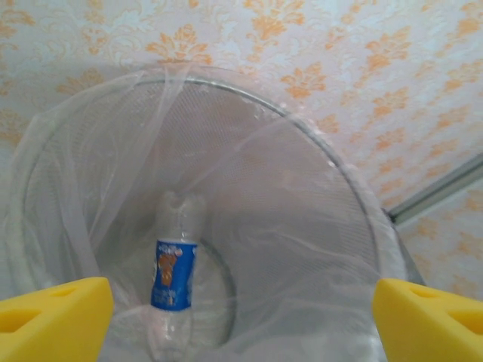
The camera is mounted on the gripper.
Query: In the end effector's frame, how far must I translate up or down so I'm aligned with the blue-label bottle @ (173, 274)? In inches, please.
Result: Down 6.8in.
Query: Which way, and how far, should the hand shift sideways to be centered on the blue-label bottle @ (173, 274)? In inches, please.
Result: Left 3.1in.
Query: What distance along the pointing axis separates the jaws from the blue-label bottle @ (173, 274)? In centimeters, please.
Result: 18.9cm.
